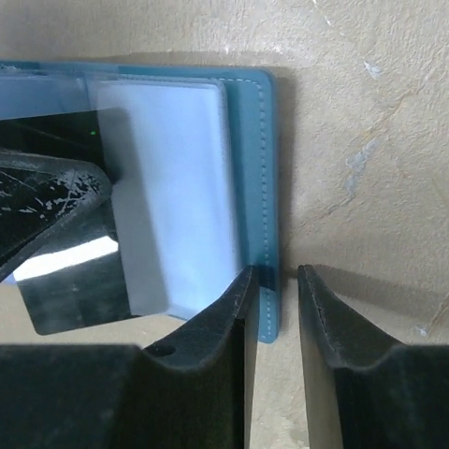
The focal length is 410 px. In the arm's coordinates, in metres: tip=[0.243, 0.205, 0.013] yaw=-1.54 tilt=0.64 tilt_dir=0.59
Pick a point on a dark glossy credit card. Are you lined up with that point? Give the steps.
Dark glossy credit card: at (65, 291)
Spot straight below the gripper: (280, 270)
Gap right in the image ~ -0.083 m
Gap up in the image ~ -0.013 m
Image right, in the arm's axes = (cos(yaw), sin(yaw)) = (cos(-1.54), sin(-1.54)) = (0.031, -1.000)
Image up, in the arm's axes = (-sin(yaw), cos(yaw)) = (1.000, 0.031)
Move = gap right * image right + gap up * image up = -0.083 * (0.031, -1.000) + (-0.013) * (1.000, 0.031) = (-0.016, 0.083) m
New position = tip + move = (0.243, 0.205) + (-0.016, 0.083) = (0.227, 0.288) m
Distance to move = sqrt((-0.016)**2 + 0.083**2) = 0.085 m
Lined up (within 0.02 m)? 0.085 >= 0.02, so no
